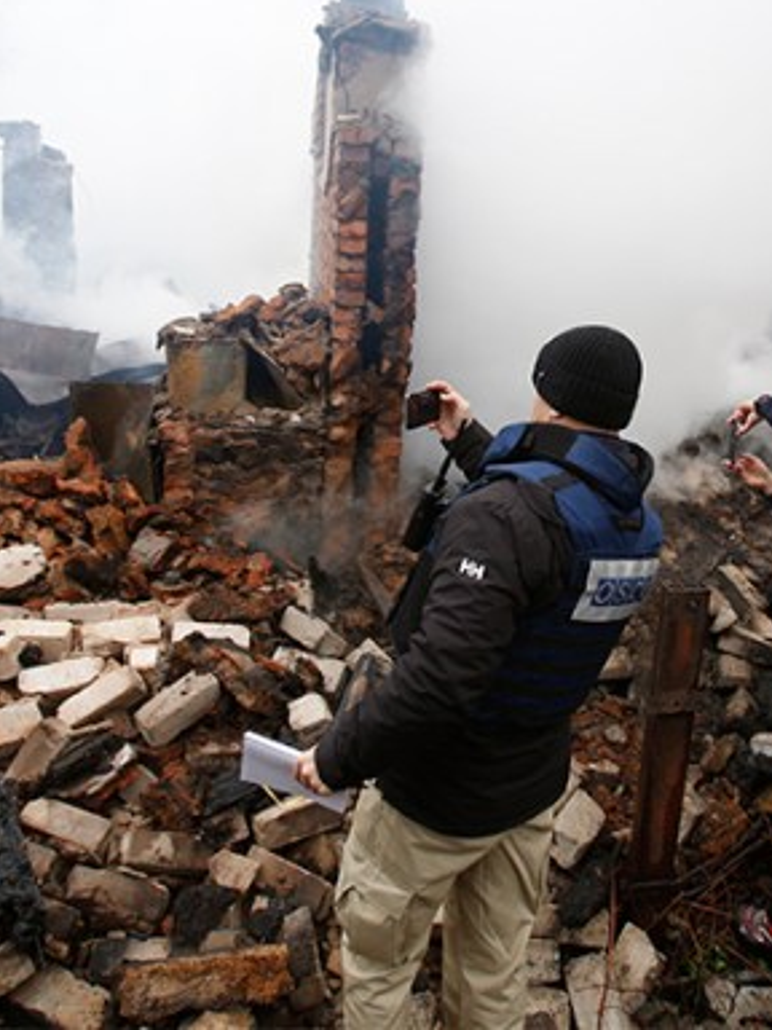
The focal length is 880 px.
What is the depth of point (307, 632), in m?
5.035
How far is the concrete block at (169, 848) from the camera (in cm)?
339.4
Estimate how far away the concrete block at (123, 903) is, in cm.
322.1
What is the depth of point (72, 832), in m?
3.401
